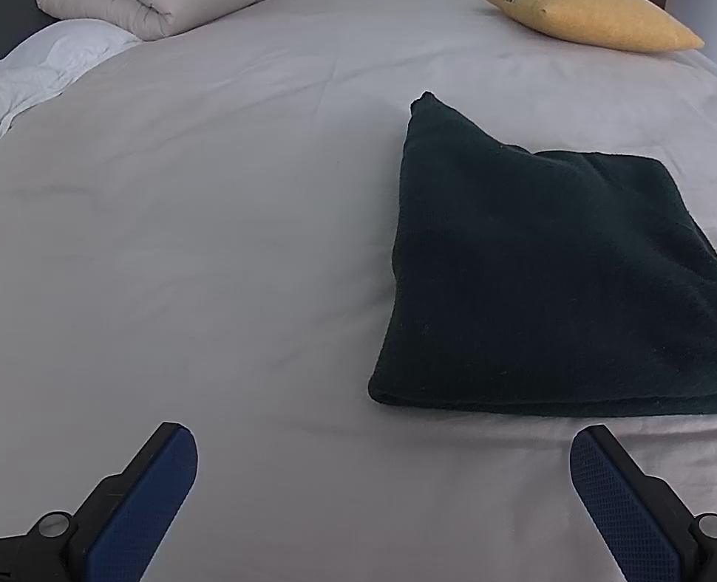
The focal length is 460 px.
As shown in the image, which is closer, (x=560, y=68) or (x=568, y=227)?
(x=568, y=227)

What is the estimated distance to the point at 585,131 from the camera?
428 millimetres

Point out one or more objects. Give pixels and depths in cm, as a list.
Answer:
- bed sheet (175,265): 30.0 cm

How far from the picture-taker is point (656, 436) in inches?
7.30

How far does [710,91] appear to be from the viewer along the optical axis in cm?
58.7

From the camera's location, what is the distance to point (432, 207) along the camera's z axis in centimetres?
25.7

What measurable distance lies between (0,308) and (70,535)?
0.33 m

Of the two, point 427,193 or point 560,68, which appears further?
point 560,68

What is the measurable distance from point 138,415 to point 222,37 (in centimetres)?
82.5

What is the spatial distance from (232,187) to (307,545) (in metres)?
0.29

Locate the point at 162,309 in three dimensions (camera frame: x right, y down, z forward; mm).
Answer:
(-123, 11, 270)

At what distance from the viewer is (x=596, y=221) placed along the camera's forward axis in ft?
0.81

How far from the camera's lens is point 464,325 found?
0.21 m

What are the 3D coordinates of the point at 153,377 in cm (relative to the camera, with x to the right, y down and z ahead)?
(-11.4, 4.7, 23.3)

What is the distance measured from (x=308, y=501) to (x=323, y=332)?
0.316ft

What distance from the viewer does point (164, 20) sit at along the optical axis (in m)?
0.85

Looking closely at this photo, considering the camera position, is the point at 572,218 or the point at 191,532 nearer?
the point at 191,532

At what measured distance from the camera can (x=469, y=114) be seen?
454 mm
